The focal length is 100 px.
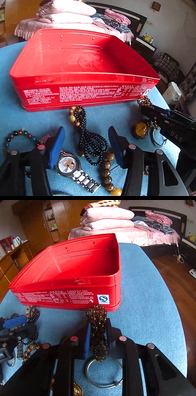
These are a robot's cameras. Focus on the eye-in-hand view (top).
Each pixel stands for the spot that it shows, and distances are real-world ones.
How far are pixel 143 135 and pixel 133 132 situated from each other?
18mm

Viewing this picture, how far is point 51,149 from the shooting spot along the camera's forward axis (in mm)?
68

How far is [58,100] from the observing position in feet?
0.40

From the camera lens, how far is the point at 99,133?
13.3cm

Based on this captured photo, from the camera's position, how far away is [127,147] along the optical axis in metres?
0.07

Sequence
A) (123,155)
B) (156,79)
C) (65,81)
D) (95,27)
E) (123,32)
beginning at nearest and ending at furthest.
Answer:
(123,155)
(65,81)
(156,79)
(95,27)
(123,32)

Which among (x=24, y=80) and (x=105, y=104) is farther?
(x=105, y=104)

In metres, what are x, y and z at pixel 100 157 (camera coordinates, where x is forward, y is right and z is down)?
(0.107, 0.005, 0.073)

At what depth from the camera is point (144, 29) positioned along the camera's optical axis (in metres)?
1.70

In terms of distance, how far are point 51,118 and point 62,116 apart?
16mm

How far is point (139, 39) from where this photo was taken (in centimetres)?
163.3

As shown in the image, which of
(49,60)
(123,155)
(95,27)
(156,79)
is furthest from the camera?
(95,27)

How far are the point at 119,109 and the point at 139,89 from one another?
0.05m

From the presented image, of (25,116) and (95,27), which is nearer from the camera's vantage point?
(25,116)

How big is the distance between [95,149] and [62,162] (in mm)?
44

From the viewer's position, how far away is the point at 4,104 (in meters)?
0.11

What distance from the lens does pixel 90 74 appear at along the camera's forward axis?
104 mm

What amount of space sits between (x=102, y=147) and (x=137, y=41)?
2.19 m

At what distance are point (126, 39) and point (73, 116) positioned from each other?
204.3 cm

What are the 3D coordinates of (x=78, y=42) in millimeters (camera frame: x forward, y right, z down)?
(270, -58, -177)

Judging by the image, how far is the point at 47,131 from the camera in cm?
11.2

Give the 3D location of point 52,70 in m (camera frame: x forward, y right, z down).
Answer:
(0.187, -0.096, -0.060)

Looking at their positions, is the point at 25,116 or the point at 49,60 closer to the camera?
the point at 25,116
